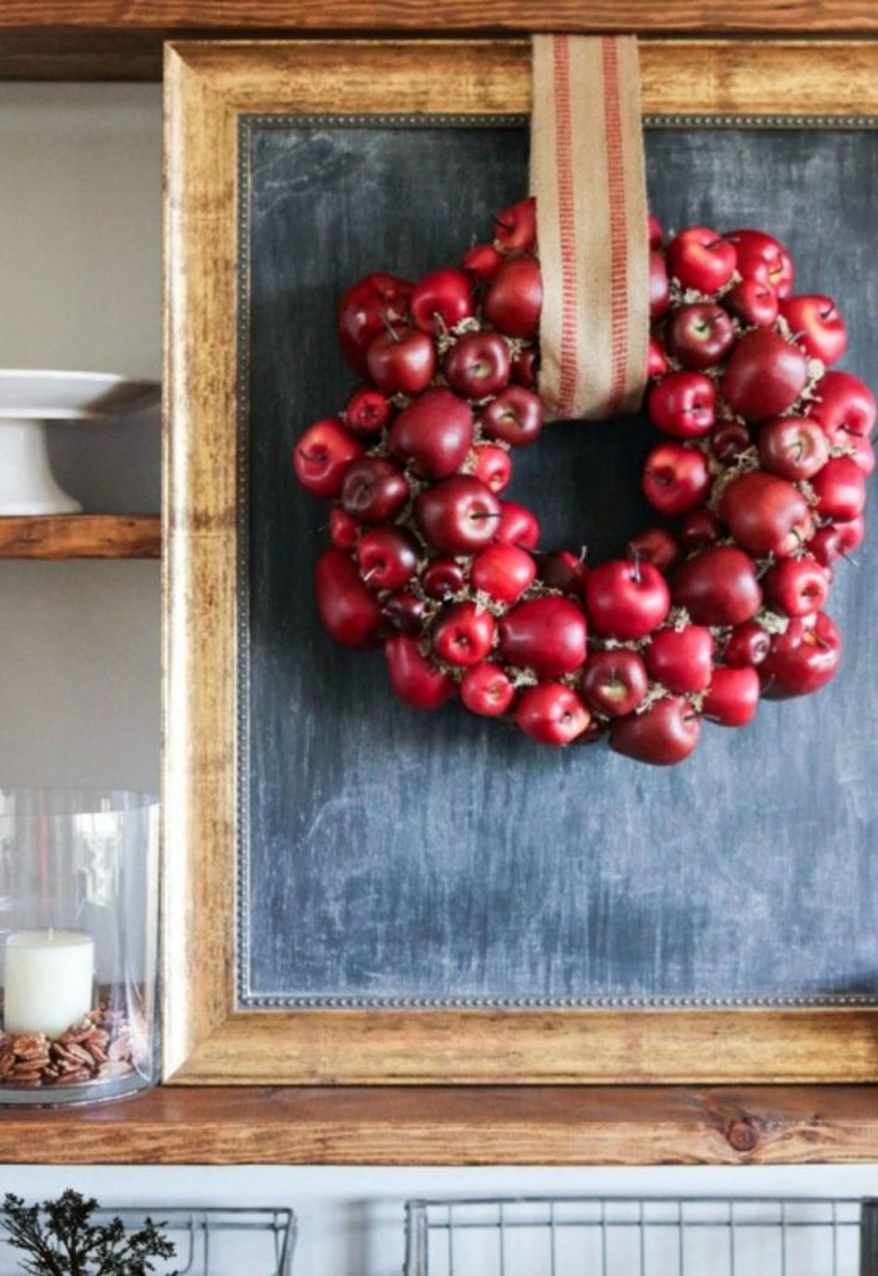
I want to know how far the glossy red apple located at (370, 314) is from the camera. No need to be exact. The distance from the camera to the glossy red apple located at (370, 314) is 1.8 m.
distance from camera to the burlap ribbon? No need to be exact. Along the camera's viewing axis, the burlap ribbon is 1.8 m out.
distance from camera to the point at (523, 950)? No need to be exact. Looking through the camera, the point at (523, 950) is about 1.8 m away.
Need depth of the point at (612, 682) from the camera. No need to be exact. The estimated depth of the point at (612, 682) from the camera is 1.7 m.
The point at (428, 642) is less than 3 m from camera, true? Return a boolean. True
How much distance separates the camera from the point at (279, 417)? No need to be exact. The point at (279, 417) lies at roughly 1.9 m from the camera.
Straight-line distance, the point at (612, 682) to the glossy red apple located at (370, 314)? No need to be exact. Going straight from the point at (612, 682) to the glossy red apple located at (370, 314) covers 0.3 m.
